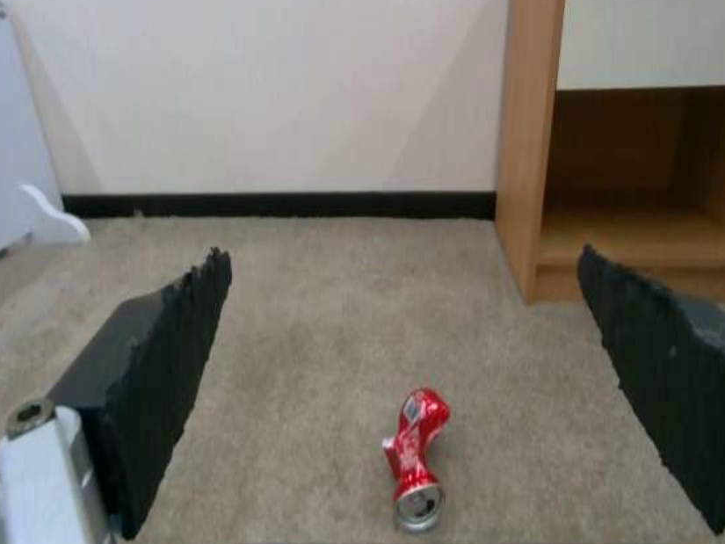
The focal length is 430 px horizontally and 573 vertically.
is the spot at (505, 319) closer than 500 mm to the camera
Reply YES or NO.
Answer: NO
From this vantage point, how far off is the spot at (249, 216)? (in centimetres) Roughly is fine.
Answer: About 110 cm.
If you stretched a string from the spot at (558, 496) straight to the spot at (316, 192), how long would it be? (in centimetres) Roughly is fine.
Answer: Around 75 cm.
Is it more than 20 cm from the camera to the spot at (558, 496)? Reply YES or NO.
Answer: YES
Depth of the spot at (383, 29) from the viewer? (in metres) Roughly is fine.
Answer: That's 0.91 m.
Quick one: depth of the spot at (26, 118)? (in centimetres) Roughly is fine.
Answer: Somewhere near 103 cm.
